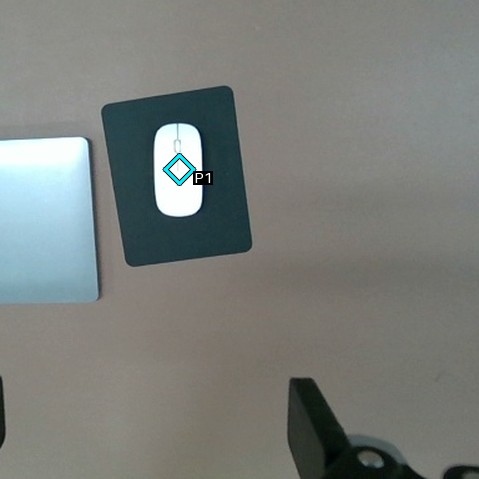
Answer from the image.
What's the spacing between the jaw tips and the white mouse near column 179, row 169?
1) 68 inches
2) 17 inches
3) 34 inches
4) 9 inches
2) 17 inches
